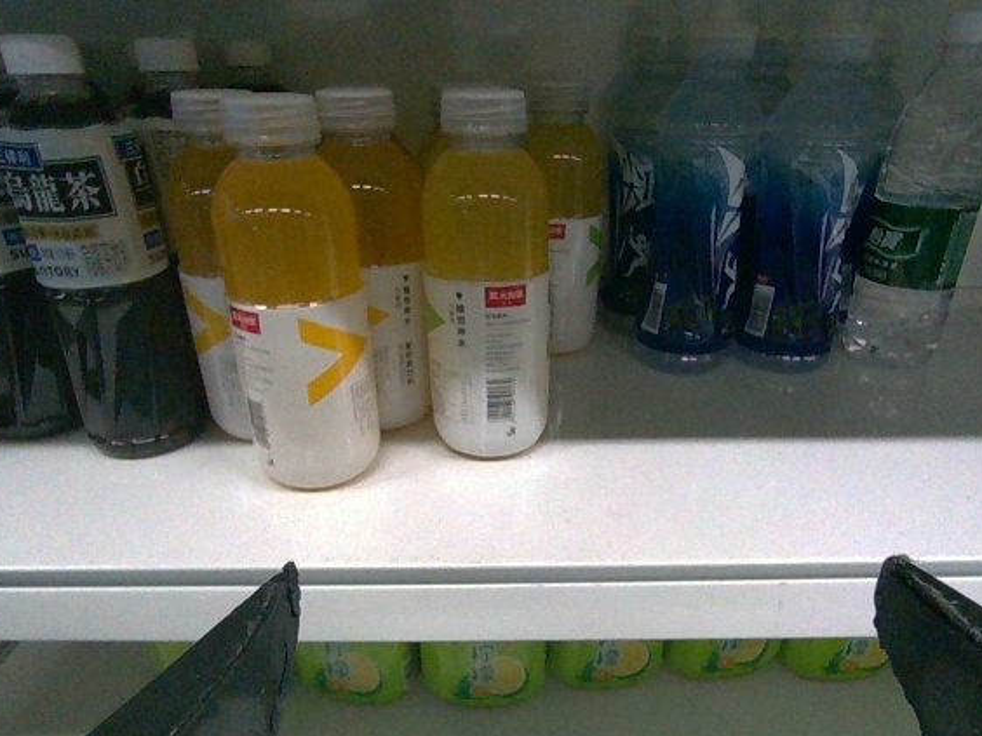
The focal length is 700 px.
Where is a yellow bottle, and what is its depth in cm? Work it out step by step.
Pixel: (382, 178)
Opposite edges: (352, 88), (425, 412)
Span in the image = sqrt((425 - 352)**2 + (412 - 88)**2) = 332 px
True span ~ 17.6 cm
Depth = focal length * true span / span in the image = 700 * 17.6 / 332 = 37.1 cm
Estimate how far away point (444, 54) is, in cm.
52.1
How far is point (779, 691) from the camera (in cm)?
55.5
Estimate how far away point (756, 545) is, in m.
0.33
